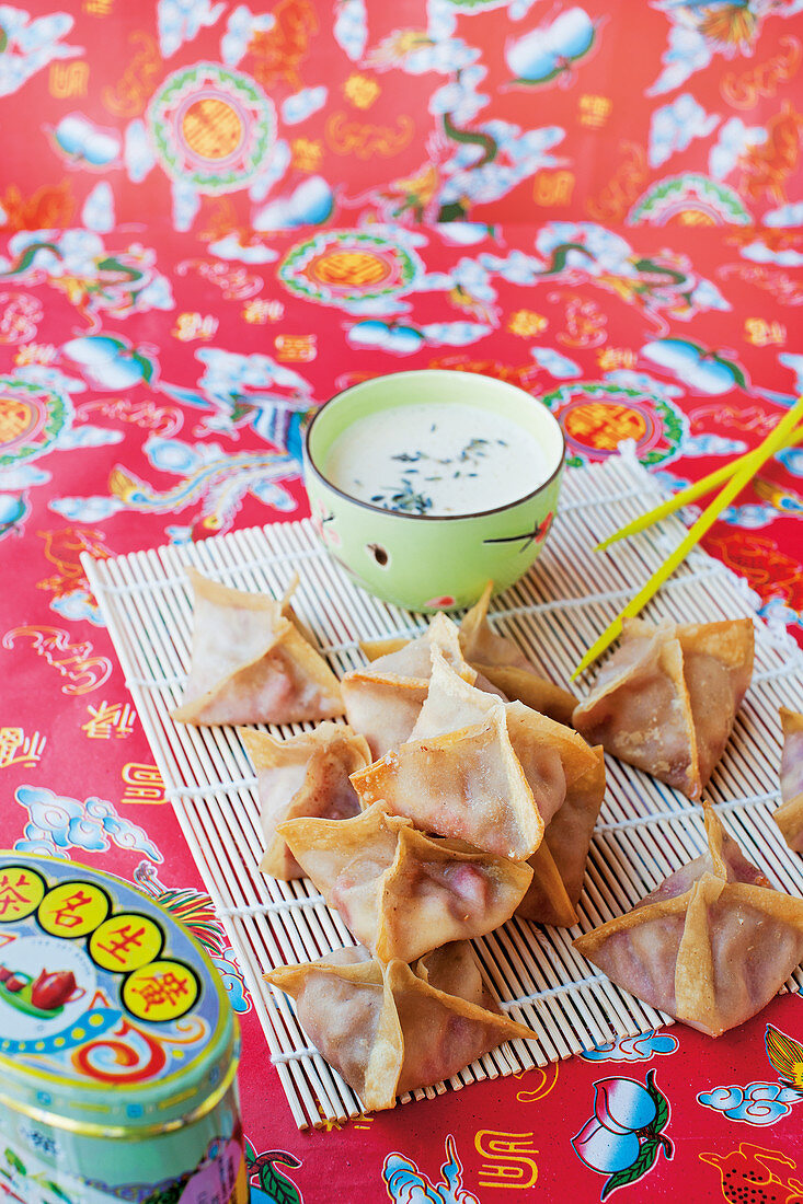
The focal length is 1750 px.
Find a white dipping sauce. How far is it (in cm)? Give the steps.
Location: (436, 459)
Opposite edges: (328, 459), (546, 461)
Apparent span = sqrt((546 - 328)^2 + (461 - 459)^2) = 218 px
Physical span ≈ 9.4 cm
Depth = focal length * physical span / apparent span = 1750 * 9.4 / 218 = 75.5 cm
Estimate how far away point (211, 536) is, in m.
0.805
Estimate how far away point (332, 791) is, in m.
0.639
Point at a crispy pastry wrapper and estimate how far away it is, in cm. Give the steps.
Location: (398, 1019)
Opposite edges: (267, 980), (536, 1035)
Apparent span = sqrt((536 - 267)^2 + (1035 - 980)^2) = 275 px
Physical span ≈ 9.1 cm
Depth = focal length * physical span / apparent span = 1750 * 9.1 / 275 = 57.9 cm
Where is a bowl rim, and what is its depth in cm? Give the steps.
Location: (429, 516)
Opposite edges: (304, 448), (564, 458)
Apparent span = sqrt((564 - 304)^2 + (458 - 448)^2) = 260 px
Physical span ≈ 10.4 cm
Depth = focal length * physical span / apparent span = 1750 * 10.4 / 260 = 70.0 cm
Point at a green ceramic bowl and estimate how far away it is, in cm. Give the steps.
Location: (432, 540)
Opposite edges: (307, 484), (552, 516)
Apparent span = sqrt((552 - 307)^2 + (516 - 484)^2) = 247 px
Physical span ≈ 10.3 cm
Depth = focal length * physical span / apparent span = 1750 * 10.3 / 247 = 73.0 cm
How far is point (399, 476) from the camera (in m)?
0.746
